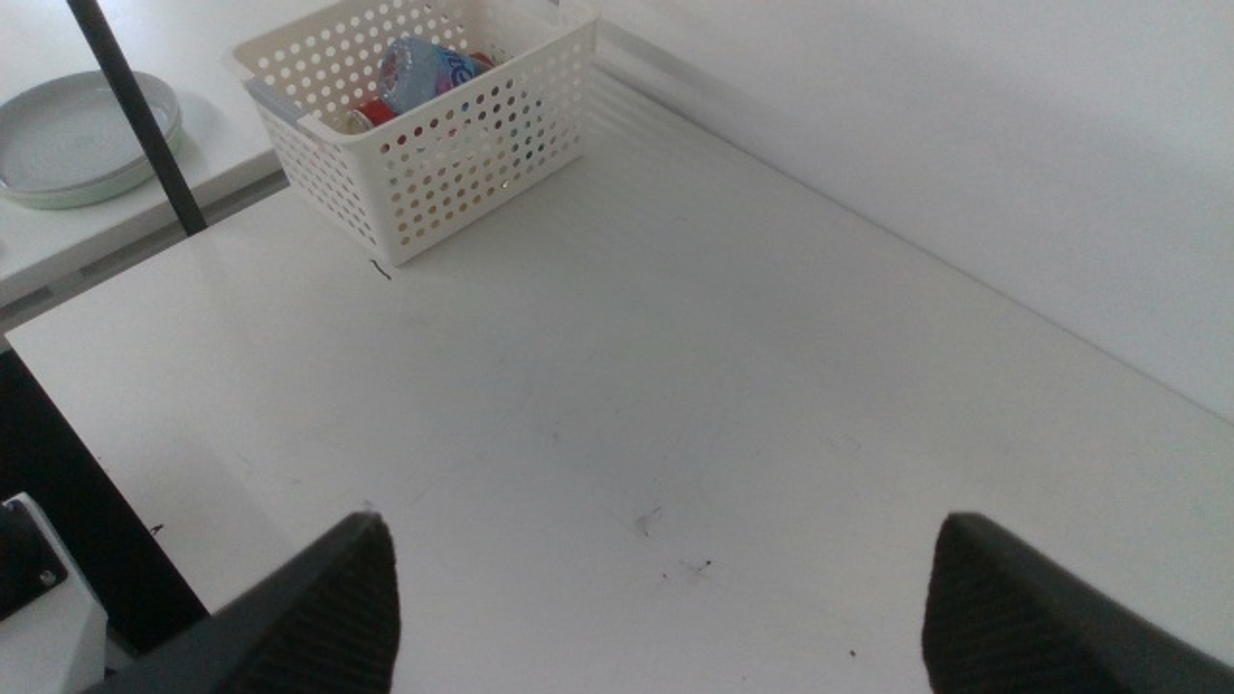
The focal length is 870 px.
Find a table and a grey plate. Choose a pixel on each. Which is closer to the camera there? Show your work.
Table: at (774, 386), depth ≈ 68.4 cm
Grey plate: at (87, 133), depth ≈ 85.0 cm
Depths: 68.4 < 85.0
Closer to the camera: table
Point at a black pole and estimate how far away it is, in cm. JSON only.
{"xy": [143, 126], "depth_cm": 68.5}
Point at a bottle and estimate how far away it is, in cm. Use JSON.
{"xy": [419, 70], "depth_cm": 77.7}
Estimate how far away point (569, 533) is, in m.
0.594
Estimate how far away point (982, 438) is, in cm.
65.5
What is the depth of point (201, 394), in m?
0.672
